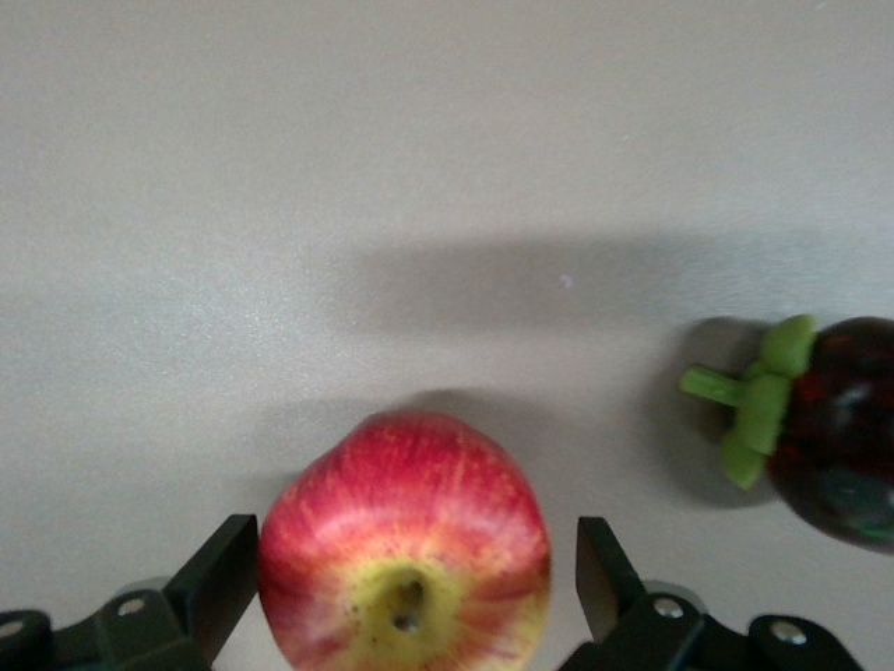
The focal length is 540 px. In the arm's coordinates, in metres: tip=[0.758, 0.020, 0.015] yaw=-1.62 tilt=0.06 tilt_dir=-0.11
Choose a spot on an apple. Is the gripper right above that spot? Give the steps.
Apple: pixel (405, 548)
Where the gripper would land: (417, 546)
Gap right in the image ≈ 0.001 m
Gap up in the image ≈ 0.018 m
Image right, in the arm's axes = (cos(yaw), sin(yaw)) = (cos(-1.62), sin(-1.62)) = (-0.049, -0.999)
Image up, in the arm's axes = (-sin(yaw), cos(yaw)) = (0.999, -0.049)
Move = gap right × image right + gap up × image up = 0.001 × (-0.049, -0.999) + 0.018 × (0.999, -0.049) = (0.018, -0.002) m
Goal = tip + move = (0.758, 0.020) + (0.018, -0.002) = (0.776, 0.018) m
Distance to move = √(0.018² + (-0.002)²) = 0.018 m
Lined up (within 0.02 m)? 0.018 < 0.02, so yes
